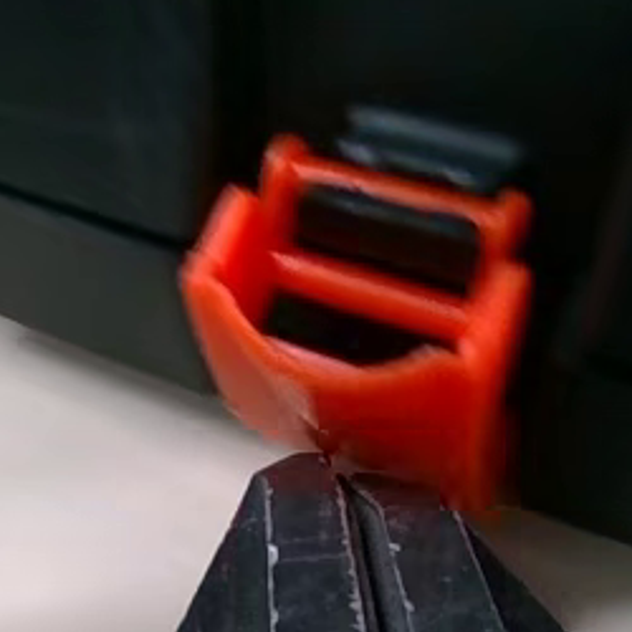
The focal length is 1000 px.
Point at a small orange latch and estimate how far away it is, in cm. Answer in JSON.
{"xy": [398, 400], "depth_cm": 8.0}
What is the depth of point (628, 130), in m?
0.071
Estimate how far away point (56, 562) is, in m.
0.106
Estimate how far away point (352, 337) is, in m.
0.085
